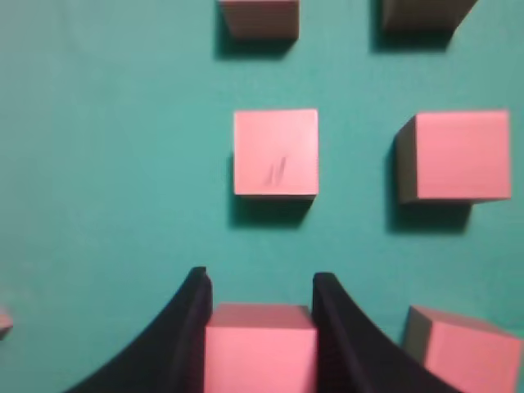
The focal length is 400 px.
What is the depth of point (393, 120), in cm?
17.6
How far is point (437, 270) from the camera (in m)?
0.17
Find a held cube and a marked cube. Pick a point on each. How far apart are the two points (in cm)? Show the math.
Held cube: at (259, 348), depth ≈ 10.3 cm
Marked cube: at (275, 153), depth ≈ 14.5 cm
Offset across the image ≈ 5.3 cm
Depth offset = 14.5 - 10.3 = 4.2 cm
Straight-line distance = √(offset across the image² + depth offset²) = √(5.3² + 4.2²) = 6.8 cm
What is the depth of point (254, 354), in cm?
10.3
